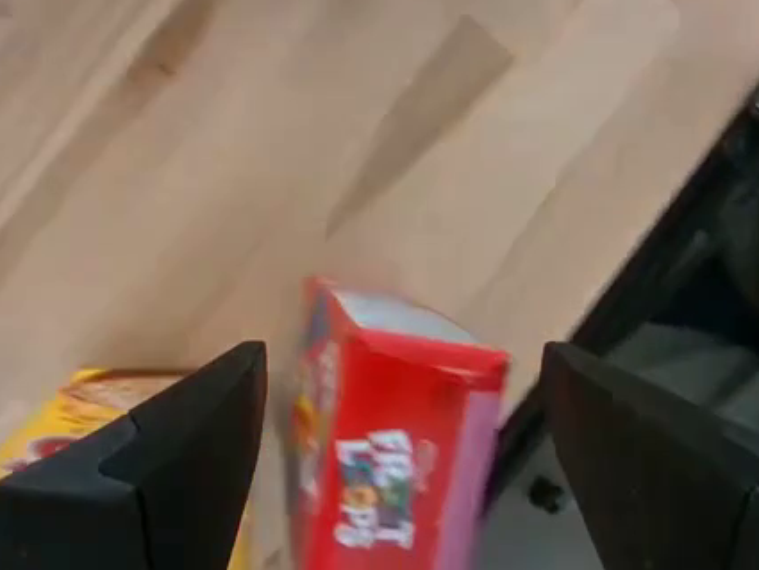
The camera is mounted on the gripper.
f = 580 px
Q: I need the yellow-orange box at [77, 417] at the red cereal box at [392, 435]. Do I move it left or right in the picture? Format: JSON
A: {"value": "right"}
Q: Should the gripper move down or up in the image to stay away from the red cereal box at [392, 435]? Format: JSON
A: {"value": "up"}
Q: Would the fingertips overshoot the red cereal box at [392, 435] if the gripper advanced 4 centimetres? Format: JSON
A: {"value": true}
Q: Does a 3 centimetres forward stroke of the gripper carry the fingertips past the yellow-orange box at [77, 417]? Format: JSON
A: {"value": false}
